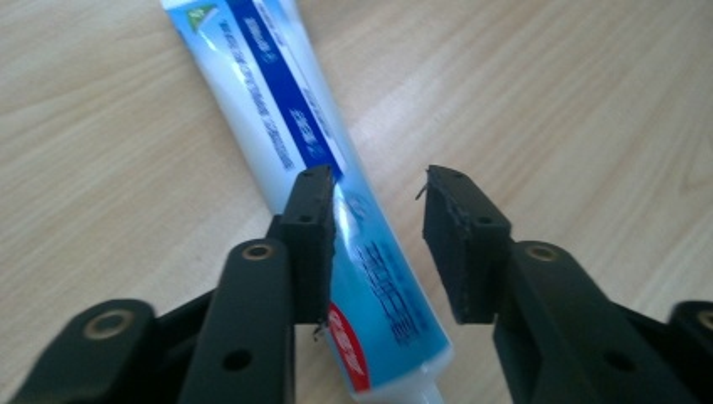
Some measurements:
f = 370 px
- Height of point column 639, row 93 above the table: 0.000 meters
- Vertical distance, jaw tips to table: 0.044 meters
